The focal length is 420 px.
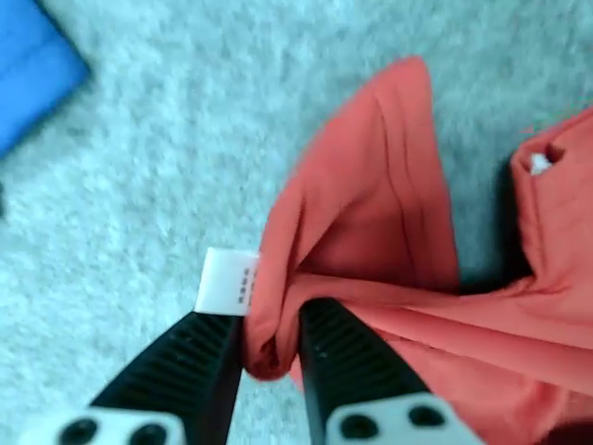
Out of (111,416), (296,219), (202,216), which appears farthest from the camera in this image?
(202,216)

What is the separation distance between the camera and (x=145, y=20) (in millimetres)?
120

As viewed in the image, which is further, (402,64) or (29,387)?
(29,387)

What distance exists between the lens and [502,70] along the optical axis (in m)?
0.128

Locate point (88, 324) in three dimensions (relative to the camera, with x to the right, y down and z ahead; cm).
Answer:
(-7.8, 4.3, 16.9)

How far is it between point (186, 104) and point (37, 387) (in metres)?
0.145

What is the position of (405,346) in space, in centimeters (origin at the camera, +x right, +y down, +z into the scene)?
(4.3, 4.5, 14.9)

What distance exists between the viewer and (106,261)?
15.6 cm

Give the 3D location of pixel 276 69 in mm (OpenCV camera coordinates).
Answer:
(-2, -44, 126)

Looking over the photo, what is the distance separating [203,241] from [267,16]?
7.7 centimetres

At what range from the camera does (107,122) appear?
0.436 feet

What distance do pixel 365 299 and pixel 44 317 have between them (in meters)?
0.126

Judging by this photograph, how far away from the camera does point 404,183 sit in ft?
0.428

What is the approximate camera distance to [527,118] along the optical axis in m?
0.134

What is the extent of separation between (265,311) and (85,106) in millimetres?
84

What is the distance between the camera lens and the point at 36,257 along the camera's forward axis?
15.5cm

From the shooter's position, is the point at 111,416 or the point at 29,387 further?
the point at 29,387

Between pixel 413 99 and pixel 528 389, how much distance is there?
116 millimetres

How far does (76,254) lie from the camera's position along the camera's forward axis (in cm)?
15.4

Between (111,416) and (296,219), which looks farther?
(296,219)

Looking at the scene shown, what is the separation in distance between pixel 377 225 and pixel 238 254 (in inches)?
1.85

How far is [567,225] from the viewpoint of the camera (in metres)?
0.129

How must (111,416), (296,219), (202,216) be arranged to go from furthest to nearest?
(202,216), (296,219), (111,416)
